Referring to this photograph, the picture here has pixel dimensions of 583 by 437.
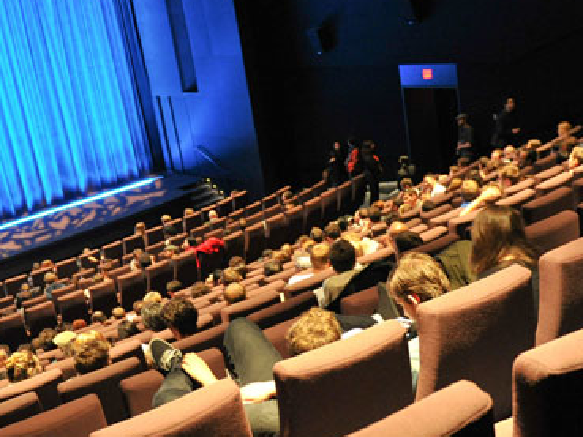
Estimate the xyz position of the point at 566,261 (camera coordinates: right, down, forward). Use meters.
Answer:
(0.77, 0.12, 2.35)

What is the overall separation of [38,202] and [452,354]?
16.7 meters

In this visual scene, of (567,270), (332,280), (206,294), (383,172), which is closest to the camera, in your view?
(567,270)

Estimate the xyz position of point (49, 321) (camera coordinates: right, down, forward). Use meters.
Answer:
(-2.69, 1.14, 8.69)

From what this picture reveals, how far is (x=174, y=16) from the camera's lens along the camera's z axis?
16.5 m

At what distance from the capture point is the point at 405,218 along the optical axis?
23.8 feet

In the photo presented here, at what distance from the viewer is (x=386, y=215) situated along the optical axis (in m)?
7.79

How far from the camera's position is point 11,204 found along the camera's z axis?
57.2ft

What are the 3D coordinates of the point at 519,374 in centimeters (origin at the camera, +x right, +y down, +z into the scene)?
(40, 28, 143)

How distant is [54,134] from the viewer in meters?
17.8

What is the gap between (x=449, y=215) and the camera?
6557mm

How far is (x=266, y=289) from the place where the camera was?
5.28 m

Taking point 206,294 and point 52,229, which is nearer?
point 206,294

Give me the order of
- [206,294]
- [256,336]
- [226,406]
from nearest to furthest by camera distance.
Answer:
[226,406] → [256,336] → [206,294]

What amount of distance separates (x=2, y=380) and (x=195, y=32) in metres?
11.3

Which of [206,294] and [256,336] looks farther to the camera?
[206,294]

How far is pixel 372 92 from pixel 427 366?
11.6 meters

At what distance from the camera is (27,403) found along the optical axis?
3698mm

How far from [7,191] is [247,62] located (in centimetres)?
645

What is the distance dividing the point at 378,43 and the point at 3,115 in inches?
348

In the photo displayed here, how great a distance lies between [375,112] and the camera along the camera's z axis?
44.2 feet

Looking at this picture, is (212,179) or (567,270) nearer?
(567,270)

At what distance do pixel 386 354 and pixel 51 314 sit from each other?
23.8ft
